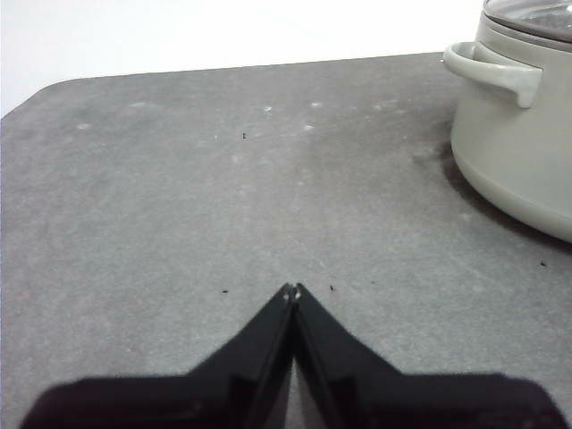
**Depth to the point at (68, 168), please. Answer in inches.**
I'd estimate 17.2 inches.

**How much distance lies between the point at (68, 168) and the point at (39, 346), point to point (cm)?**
My estimate is 24.3 centimeters.

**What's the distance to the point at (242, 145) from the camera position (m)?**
About 0.462 meters from the camera.

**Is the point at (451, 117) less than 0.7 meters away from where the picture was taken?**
Yes

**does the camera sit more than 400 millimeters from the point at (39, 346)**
No

